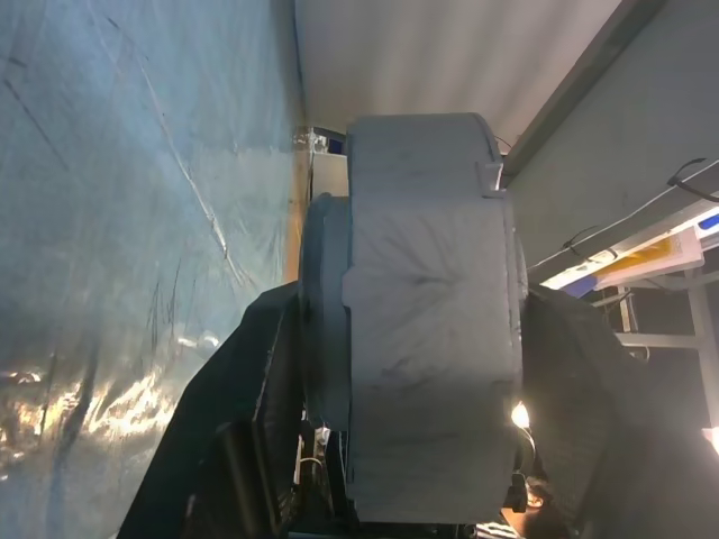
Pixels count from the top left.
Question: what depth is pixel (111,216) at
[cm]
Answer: around 13cm

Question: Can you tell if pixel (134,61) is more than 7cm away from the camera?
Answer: yep

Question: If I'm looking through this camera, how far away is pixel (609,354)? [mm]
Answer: around 70mm

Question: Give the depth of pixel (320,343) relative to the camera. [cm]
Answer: around 9cm

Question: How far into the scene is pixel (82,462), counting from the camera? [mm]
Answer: around 118mm

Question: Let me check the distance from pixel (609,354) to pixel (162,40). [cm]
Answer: around 18cm

